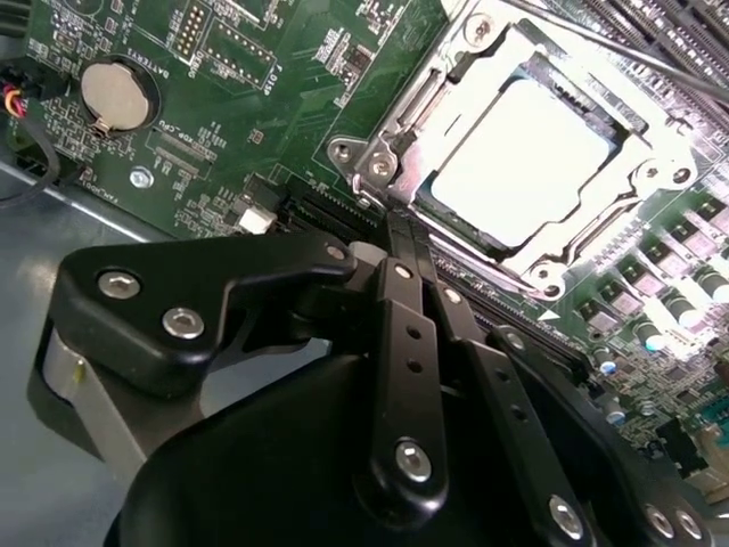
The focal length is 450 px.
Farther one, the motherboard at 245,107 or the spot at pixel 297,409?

The motherboard at 245,107.

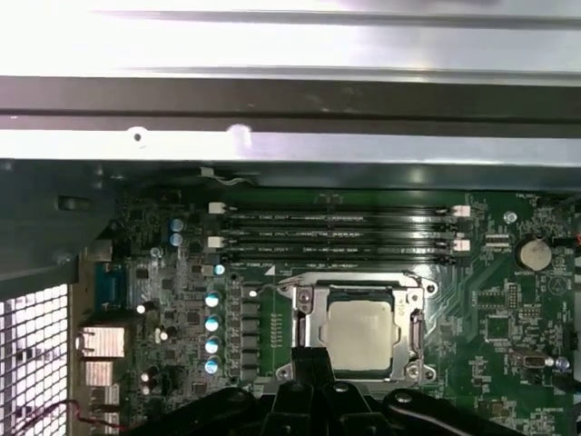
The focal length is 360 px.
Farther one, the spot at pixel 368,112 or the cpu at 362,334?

The cpu at 362,334.

